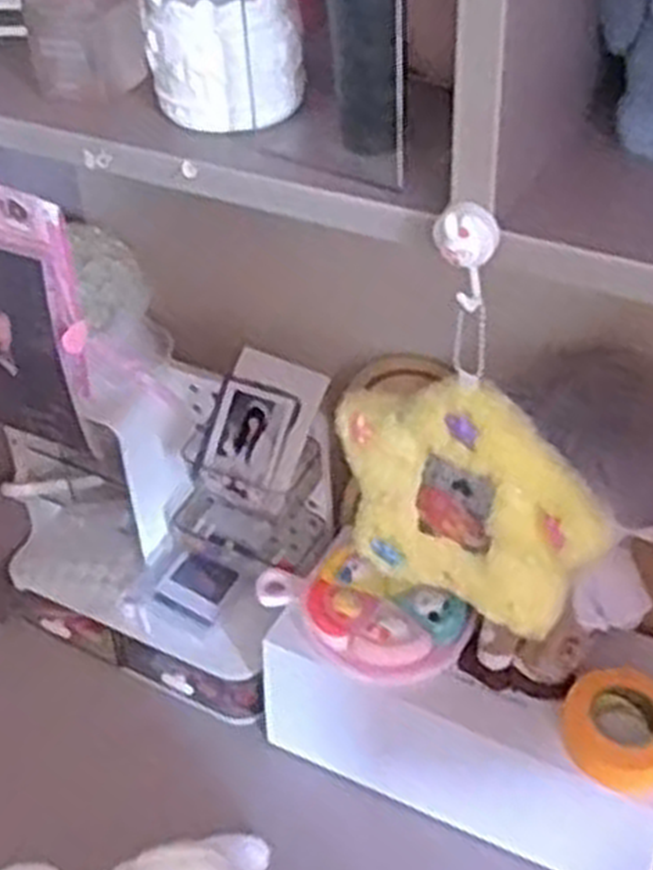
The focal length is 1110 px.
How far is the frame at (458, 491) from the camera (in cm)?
54.0
